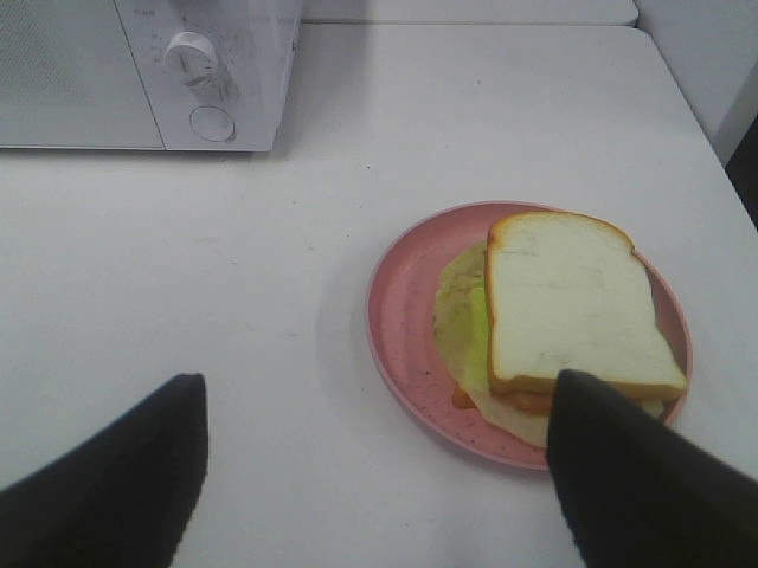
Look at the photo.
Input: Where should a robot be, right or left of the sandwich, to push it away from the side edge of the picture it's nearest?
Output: right
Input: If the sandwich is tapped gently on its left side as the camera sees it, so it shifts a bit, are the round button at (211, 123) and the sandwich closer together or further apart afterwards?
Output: further apart
